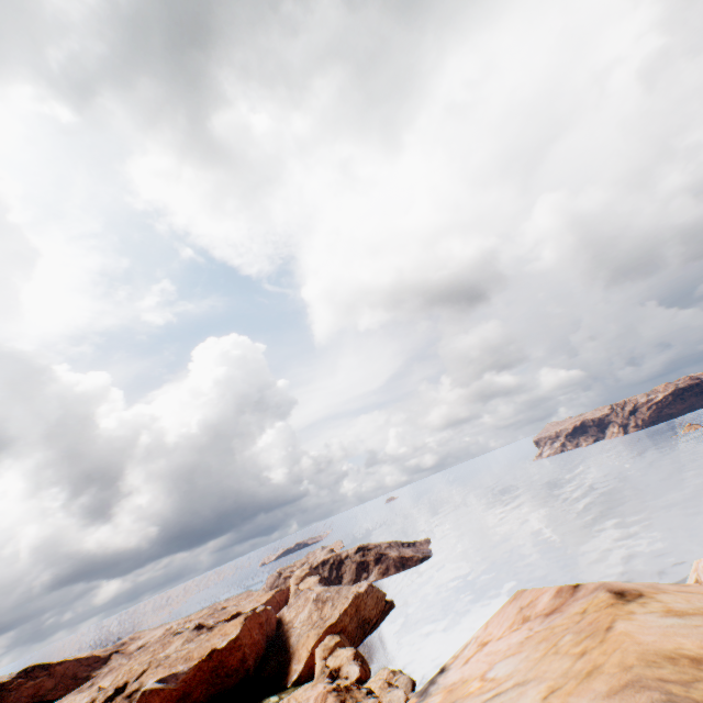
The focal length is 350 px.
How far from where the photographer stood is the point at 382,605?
71188 millimetres

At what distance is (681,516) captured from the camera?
6369 cm

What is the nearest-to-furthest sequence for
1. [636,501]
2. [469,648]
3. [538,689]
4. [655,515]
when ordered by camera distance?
[538,689] → [469,648] → [655,515] → [636,501]

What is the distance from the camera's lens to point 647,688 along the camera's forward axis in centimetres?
226

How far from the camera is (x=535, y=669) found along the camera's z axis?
3.69m

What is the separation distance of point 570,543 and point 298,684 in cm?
5738

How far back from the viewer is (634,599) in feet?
13.6

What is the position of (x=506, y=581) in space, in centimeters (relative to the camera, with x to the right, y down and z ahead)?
(2935, 4345, 6638)

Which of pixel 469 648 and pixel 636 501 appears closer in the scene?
pixel 469 648

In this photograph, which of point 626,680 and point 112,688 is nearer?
point 626,680

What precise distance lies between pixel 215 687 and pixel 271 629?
2161 cm

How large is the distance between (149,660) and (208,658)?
12923mm

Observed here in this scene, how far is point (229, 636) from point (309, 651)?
48.4ft

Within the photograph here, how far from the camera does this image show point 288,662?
6222 cm

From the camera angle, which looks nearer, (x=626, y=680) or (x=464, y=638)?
(x=626, y=680)

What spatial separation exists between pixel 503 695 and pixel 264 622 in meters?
88.6

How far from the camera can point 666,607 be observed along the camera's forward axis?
3.80m

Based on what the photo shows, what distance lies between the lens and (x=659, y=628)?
10.6ft

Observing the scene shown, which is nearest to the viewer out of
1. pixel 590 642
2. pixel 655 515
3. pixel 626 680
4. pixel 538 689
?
pixel 626 680

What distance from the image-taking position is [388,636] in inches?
2520

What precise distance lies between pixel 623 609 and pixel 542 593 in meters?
2.95

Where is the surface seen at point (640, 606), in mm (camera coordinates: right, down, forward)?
(3186, 2811, 3869)

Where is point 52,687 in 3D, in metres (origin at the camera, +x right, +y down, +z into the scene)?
(-62.06, 69.57, 72.88)
